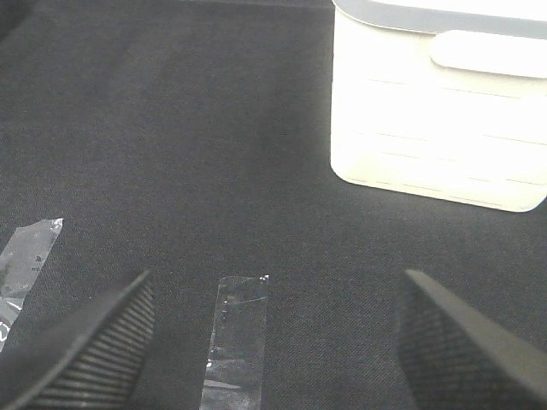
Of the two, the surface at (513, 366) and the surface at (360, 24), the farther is the surface at (360, 24).
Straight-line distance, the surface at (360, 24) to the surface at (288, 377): 26.4 centimeters.
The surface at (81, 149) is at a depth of 48.0 centimeters.
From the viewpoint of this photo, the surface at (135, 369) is 10.7 centimeters away.
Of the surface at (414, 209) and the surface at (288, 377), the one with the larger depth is the surface at (414, 209).
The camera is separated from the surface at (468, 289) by 37.7 centimeters.
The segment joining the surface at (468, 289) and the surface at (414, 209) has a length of 9.1 centimeters.
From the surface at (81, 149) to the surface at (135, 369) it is 42.4 centimeters.
